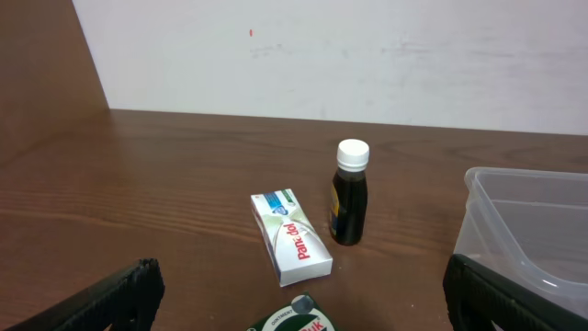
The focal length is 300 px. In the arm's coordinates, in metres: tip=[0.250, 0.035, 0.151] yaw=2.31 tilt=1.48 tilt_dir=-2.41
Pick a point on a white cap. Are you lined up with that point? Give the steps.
White cap: at (354, 148)
Going straight down, the gripper lands: below the image
Error right in the image ≈ 0.055 m
Error up in the image ≈ 0.182 m
Image right, in the arm's axes = (cos(yaw), sin(yaw)) = (cos(2.31), sin(2.31)) = (-0.674, 0.739)
Image up, in the arm's axes = (-sin(yaw), cos(yaw)) = (-0.739, -0.674)
Move = error right × image right + error up × image up = 0.055 × (-0.674, 0.739) + 0.182 × (-0.739, -0.674) = (-0.172, -0.082) m
New position = tip + move = (0.250, 0.035) + (-0.172, -0.082) = (0.078, -0.047) m
Length of the move = √((-0.172)² + (-0.082)²) = 0.191 m
Lined up (within 0.02 m)? 0.191 ≥ 0.02, so no
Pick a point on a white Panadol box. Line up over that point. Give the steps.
White Panadol box: at (299, 253)
Going straight down, the gripper lands: below the image
Error right in the image ≈ 0.005 m
Error up in the image ≈ 0.130 m
Image right, in the arm's axes = (cos(yaw), sin(yaw)) = (cos(2.31), sin(2.31)) = (-0.674, 0.739)
Image up, in the arm's axes = (-sin(yaw), cos(yaw)) = (-0.739, -0.674)
Move = error right × image right + error up × image up = 0.005 × (-0.674, 0.739) + 0.130 × (-0.739, -0.674) = (-0.099, -0.084) m
New position = tip + move = (0.250, 0.035) + (-0.099, -0.084) = (0.151, -0.049) m
Length of the move = √((-0.099)² + (-0.084)²) = 0.130 m
Already lined up (within 0.02 m)? 0.130 ≥ 0.02, so no
